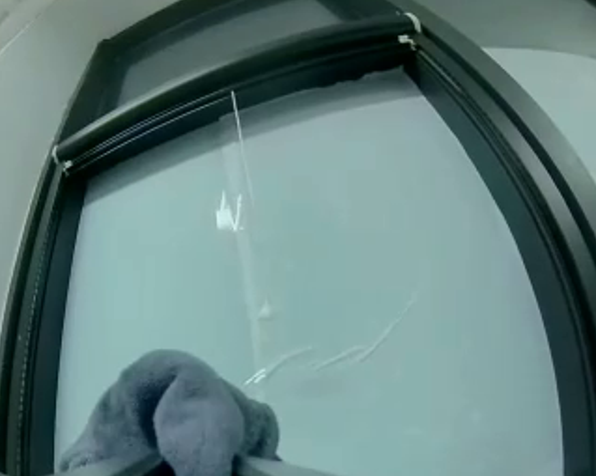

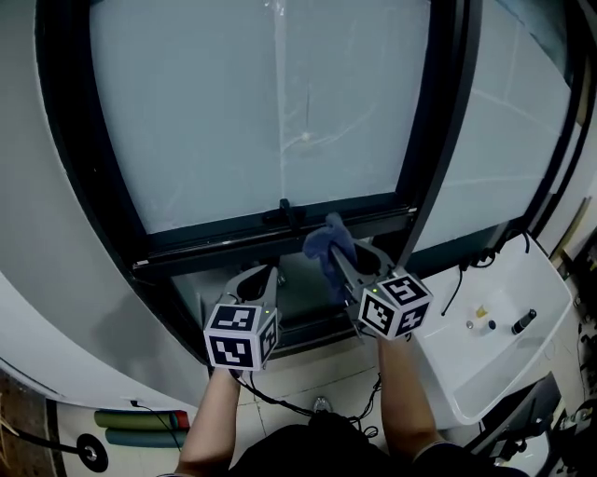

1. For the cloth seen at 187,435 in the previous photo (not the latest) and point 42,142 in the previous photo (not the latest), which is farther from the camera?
Point 42,142 in the previous photo (not the latest)
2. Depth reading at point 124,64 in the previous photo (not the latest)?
109.3 centimeters
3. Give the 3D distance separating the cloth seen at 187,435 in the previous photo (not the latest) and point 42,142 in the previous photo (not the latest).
87.3 centimeters
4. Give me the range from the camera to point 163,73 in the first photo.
97.5 centimeters
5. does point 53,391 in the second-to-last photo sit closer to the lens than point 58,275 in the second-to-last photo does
Yes
